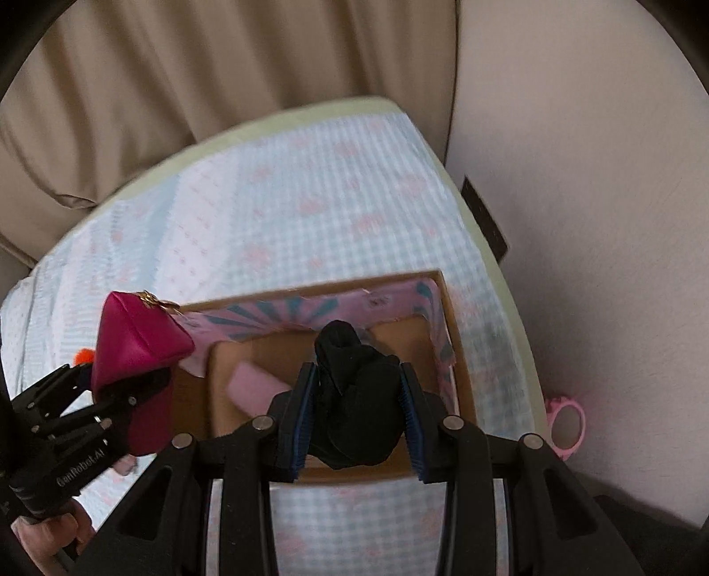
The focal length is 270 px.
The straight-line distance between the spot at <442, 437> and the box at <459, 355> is 147 millimeters.
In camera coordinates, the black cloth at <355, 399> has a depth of 103 millimeters.
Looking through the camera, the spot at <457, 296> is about 318 millimeters away.
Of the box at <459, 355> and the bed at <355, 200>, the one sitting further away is the bed.
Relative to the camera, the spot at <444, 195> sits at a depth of 389 millimeters.
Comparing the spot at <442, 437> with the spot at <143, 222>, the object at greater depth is the spot at <143, 222>.
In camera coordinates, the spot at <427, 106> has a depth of 565 millimeters.
